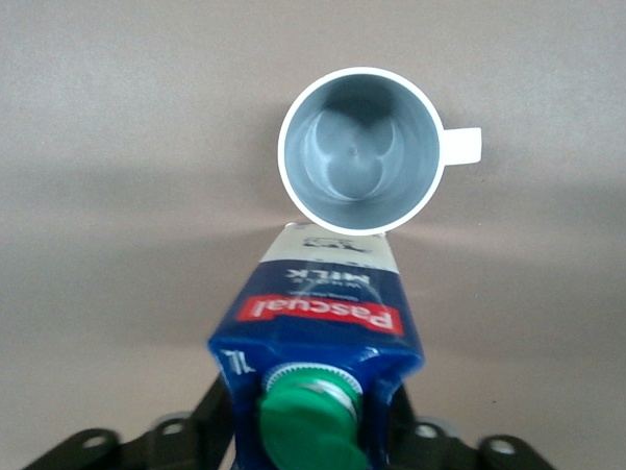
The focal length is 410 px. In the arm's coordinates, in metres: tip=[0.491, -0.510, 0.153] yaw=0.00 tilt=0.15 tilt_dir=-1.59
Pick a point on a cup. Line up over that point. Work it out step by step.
Cup: at (366, 146)
Where the gripper would land: (310, 407)
Offset right in the image ≈ 0.033 m
Offset up in the image ≈ 0.105 m
Image right, in the arm's axes = (cos(yaw), sin(yaw)) = (cos(0.00), sin(0.00)) = (1.000, 0.000)
Image up, in the arm's axes = (-sin(yaw), cos(yaw)) = (0.000, 1.000)
Move = offset right · image right + offset up · image up = 0.033 · (1.000, 0.000) + 0.105 · (0.000, 1.000) = (0.033, 0.105) m
New position = tip + move = (0.491, -0.510) + (0.033, 0.105) = (0.524, -0.405) m
Distance to move = √(0.033² + 0.105²) = 0.110 m
Already lined up (within 0.02 m)? 0.110 ≥ 0.02, so no
